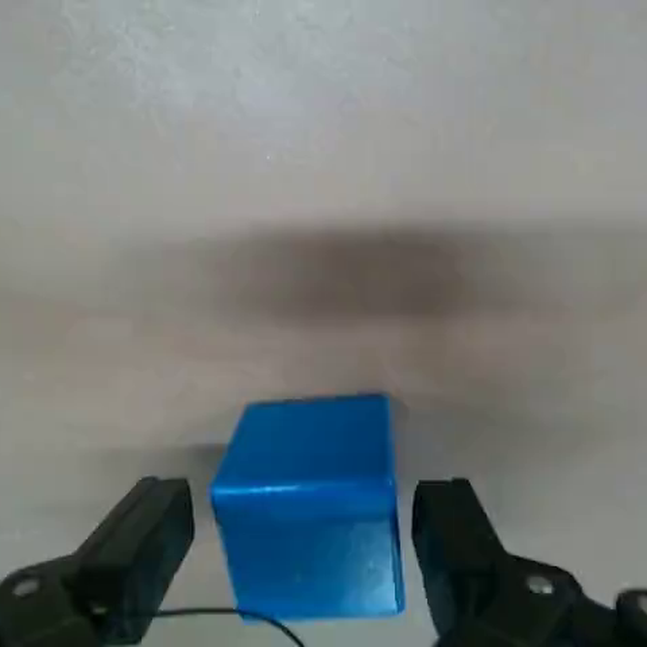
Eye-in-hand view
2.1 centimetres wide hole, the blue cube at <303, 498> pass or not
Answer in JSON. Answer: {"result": false}
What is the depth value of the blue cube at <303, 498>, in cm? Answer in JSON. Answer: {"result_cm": 13}
